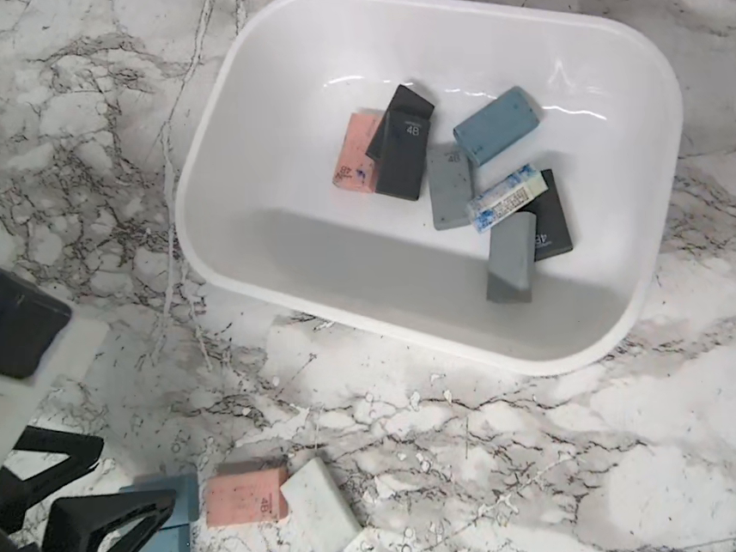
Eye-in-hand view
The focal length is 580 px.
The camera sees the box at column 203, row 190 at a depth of 13.4 in.
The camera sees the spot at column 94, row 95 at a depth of 18.6 in.
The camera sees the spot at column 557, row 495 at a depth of 11.1 in.
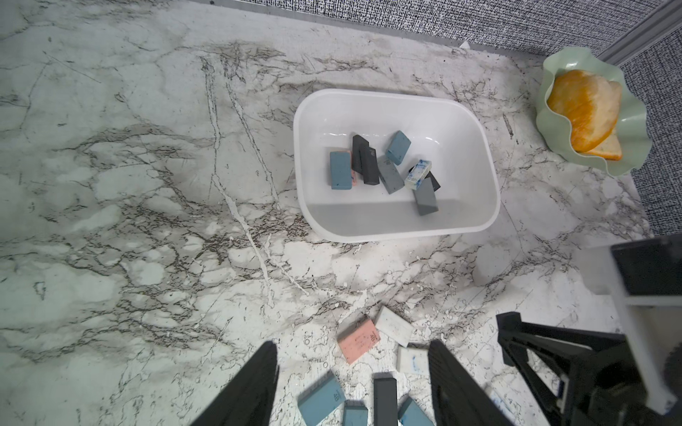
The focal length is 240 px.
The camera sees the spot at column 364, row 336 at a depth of 10.3 in.
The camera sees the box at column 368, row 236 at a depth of 9.1 in.
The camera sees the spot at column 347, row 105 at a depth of 11.0 in.
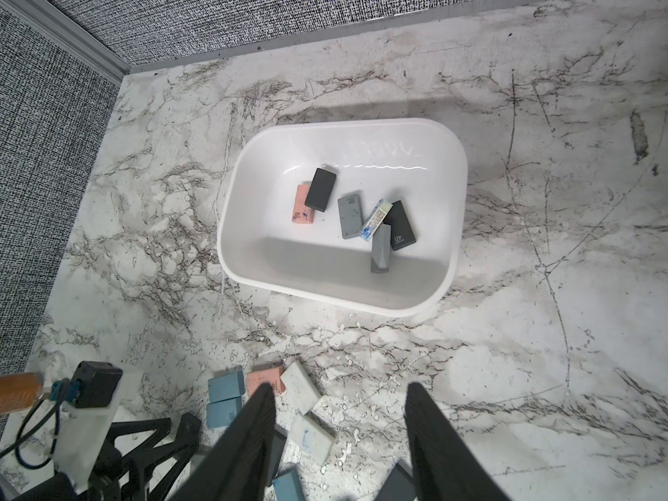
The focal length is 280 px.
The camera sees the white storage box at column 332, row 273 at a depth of 12.7 in.
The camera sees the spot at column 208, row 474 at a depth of 2.5 in.
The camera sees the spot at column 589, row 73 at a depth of 10.2 in.
